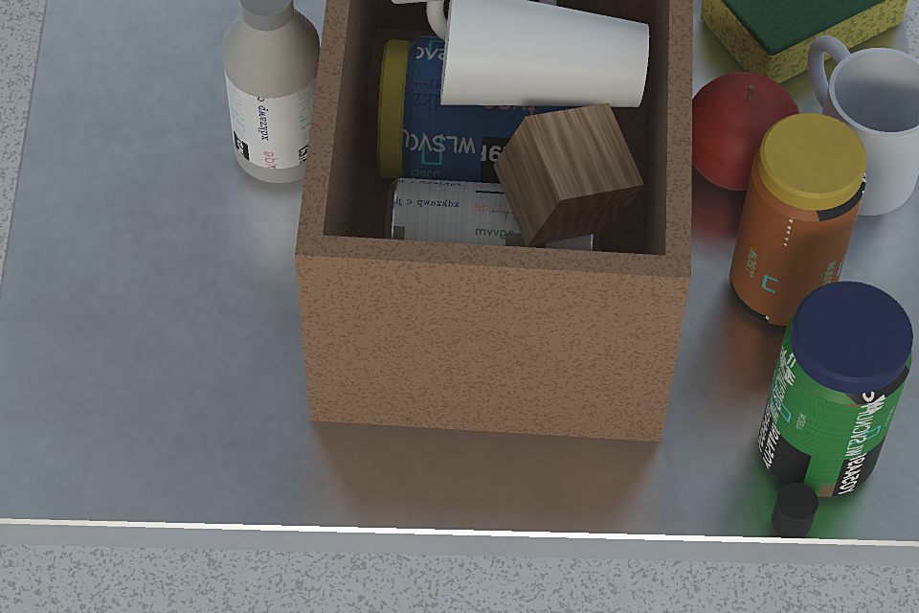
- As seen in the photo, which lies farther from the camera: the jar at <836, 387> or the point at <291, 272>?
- The point at <291, 272>
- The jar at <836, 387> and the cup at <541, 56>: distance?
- 0.8ft
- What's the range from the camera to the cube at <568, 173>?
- 3.9ft
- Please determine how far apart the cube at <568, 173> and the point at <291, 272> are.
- 0.7ft
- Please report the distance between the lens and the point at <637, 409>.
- 4.0ft
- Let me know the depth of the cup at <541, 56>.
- 3.9ft
